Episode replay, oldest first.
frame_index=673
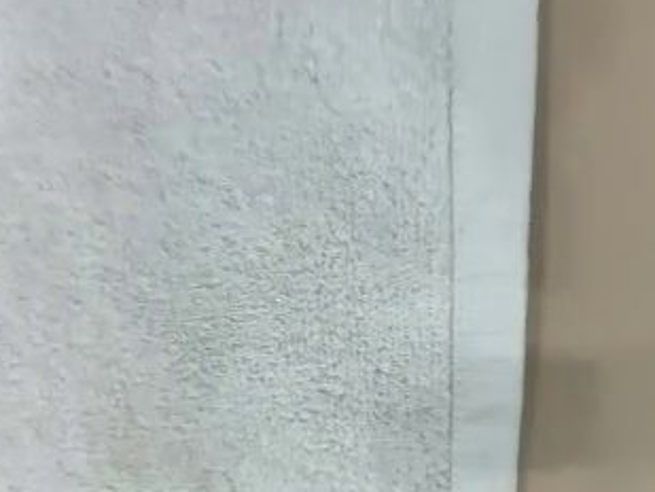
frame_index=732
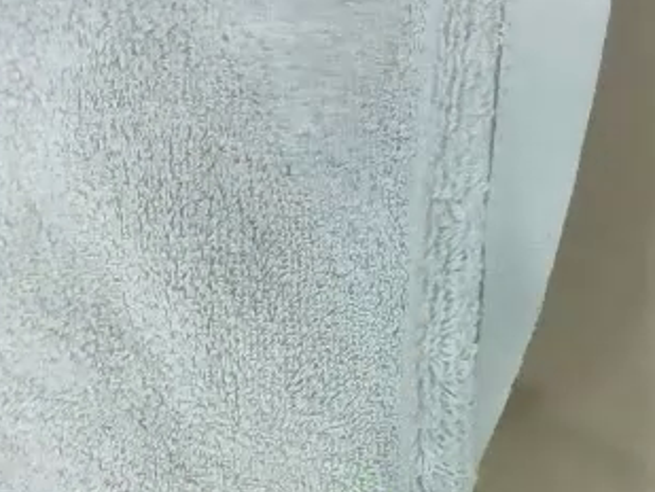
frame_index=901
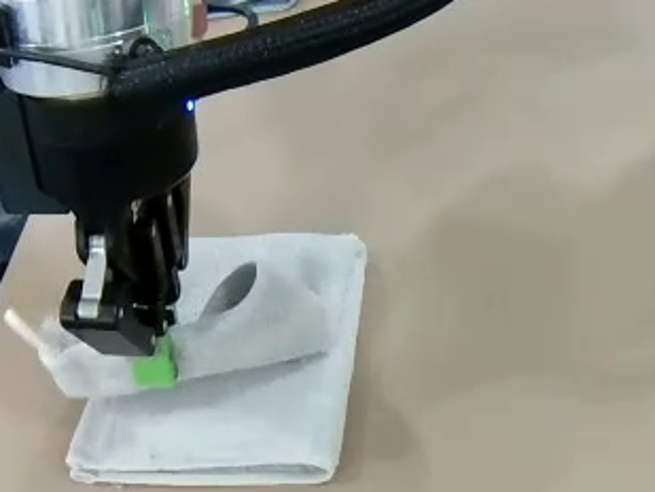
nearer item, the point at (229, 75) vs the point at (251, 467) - The point at (229, 75).
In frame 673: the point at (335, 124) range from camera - 16 centimetres.
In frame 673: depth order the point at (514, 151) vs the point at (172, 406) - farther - The point at (172, 406).
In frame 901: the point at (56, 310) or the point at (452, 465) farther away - The point at (56, 310).
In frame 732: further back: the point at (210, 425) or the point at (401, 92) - The point at (210, 425).
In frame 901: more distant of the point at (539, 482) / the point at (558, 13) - The point at (558, 13).
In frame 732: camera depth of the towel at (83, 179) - 17 centimetres.
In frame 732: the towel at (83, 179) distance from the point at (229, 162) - 3 centimetres.
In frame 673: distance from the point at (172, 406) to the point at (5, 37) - 10 centimetres.
